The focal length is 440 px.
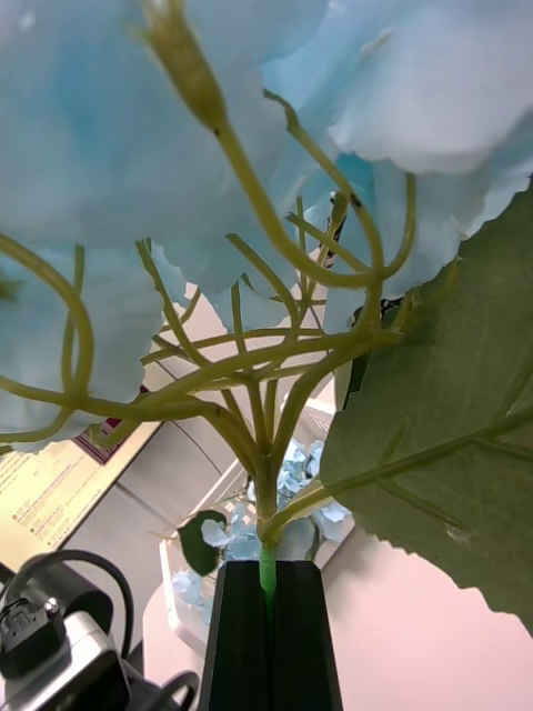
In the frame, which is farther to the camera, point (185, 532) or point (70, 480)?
point (70, 480)

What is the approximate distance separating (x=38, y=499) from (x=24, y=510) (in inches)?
2.37

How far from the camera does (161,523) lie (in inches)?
88.49

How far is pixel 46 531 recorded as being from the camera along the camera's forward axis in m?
1.742

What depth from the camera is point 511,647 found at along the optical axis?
1.188 feet

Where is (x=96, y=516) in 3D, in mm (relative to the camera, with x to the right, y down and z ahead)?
(-807, 780, 2128)

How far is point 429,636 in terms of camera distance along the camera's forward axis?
421mm

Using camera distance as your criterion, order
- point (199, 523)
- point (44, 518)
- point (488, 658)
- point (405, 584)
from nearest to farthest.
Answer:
point (488, 658) → point (405, 584) → point (199, 523) → point (44, 518)

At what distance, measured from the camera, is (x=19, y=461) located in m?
1.759

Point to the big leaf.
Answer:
(443, 444)

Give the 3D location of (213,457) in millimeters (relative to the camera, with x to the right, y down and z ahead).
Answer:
(-252, 537, 2343)

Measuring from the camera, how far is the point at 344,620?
51.2cm

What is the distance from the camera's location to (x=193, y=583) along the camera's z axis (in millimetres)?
653

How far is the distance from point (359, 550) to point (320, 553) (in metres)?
0.053

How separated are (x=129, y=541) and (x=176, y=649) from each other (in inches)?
63.21

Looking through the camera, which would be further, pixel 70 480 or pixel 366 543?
pixel 70 480

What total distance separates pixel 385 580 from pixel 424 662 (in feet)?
0.349

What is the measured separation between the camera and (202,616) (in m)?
0.607
